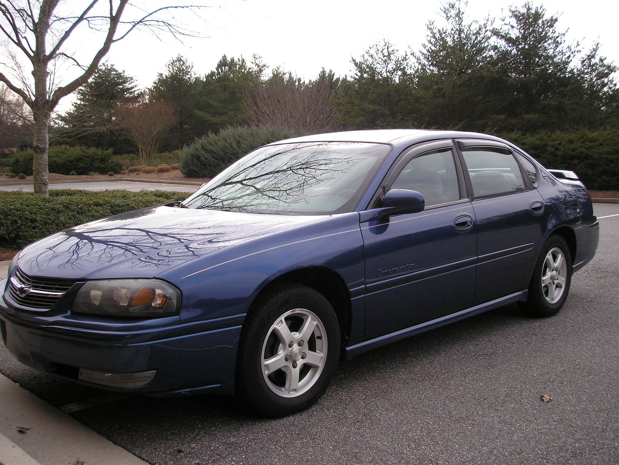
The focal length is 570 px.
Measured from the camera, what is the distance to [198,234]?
316 centimetres

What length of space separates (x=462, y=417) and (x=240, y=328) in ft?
4.23

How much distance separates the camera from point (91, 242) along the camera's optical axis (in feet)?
10.6

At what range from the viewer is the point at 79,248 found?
3141mm

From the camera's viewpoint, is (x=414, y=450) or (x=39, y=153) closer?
(x=414, y=450)

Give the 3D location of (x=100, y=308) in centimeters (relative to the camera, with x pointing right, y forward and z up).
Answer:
(-97, 264, -35)

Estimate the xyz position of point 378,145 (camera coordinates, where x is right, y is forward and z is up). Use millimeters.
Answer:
(478, 3969, 601)

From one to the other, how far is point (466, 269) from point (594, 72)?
108 ft

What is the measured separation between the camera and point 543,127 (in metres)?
31.6

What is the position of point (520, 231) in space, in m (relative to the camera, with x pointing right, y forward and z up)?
(1.65, 4.46, 0.00)

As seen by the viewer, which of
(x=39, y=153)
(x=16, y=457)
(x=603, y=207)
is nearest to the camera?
(x=16, y=457)

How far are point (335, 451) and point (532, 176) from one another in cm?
324

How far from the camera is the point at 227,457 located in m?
2.62

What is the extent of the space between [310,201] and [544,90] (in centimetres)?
3195

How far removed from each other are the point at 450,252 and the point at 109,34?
30.4 feet

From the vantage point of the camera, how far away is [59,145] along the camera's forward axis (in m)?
47.8

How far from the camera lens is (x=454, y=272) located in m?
3.89

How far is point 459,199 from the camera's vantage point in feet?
13.5

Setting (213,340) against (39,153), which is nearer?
(213,340)

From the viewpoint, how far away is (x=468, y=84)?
1316 inches

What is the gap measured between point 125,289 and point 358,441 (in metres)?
1.33

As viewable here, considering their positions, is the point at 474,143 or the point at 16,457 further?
the point at 474,143

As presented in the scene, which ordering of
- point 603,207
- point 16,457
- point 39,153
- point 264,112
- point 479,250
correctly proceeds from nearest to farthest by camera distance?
point 16,457 → point 479,250 → point 39,153 → point 603,207 → point 264,112
